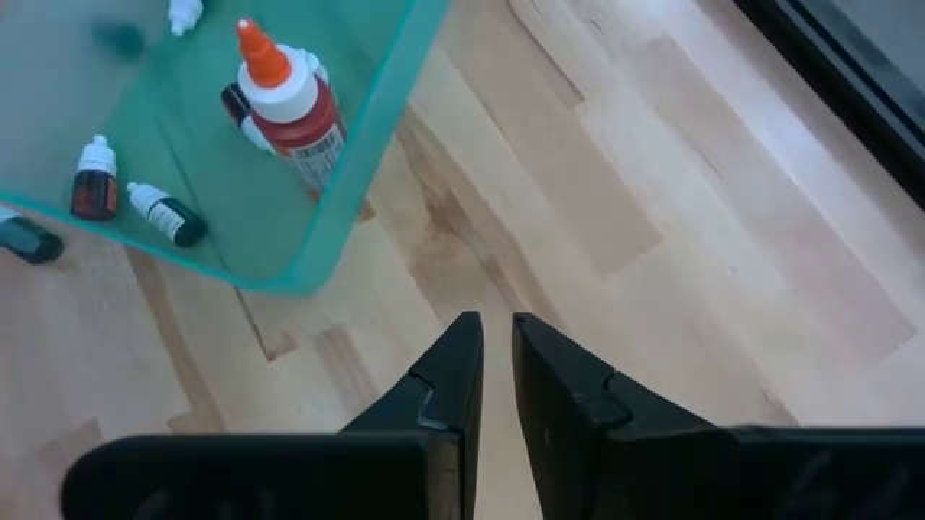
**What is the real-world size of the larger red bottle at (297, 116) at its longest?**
about 68 mm

